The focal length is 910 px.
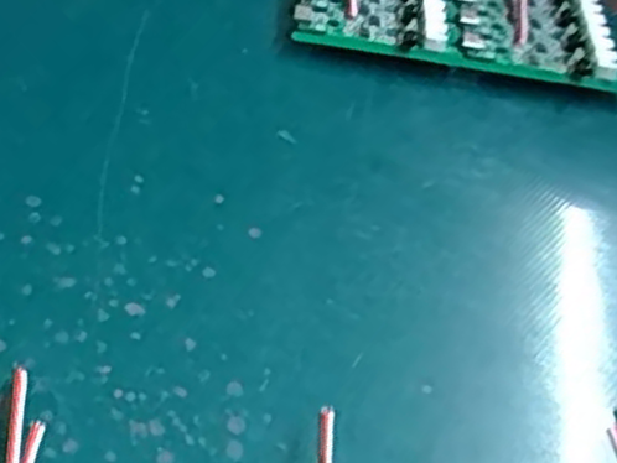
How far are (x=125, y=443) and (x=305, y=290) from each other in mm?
70

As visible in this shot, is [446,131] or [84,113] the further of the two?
[446,131]

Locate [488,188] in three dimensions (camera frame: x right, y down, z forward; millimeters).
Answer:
(58, -14, 304)

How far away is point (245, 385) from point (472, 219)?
99mm

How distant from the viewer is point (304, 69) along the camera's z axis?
0.327 meters

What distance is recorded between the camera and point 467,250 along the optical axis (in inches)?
11.02

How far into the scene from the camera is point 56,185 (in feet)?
0.868

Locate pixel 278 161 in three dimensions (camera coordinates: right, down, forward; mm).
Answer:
(-10, -23, 293)

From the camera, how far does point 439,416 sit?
0.239 m

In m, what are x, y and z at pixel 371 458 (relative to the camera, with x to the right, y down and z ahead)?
(0.015, 0.055, 0.225)

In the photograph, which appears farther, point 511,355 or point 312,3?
point 312,3

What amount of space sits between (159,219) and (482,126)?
0.124 meters

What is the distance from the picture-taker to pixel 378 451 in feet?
0.745

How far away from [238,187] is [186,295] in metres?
0.046

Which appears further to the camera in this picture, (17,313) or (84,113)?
(84,113)

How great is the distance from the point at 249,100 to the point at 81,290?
98 millimetres

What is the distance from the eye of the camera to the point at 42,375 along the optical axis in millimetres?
222

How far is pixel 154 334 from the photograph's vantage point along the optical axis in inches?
9.35

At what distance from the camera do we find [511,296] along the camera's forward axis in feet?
0.885

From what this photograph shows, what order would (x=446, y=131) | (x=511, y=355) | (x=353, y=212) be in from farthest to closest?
(x=446, y=131)
(x=353, y=212)
(x=511, y=355)

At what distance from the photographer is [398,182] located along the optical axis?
296 millimetres

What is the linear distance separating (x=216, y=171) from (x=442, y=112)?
0.297 ft

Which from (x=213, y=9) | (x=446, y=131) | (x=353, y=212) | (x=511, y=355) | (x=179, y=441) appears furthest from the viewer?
(x=213, y=9)
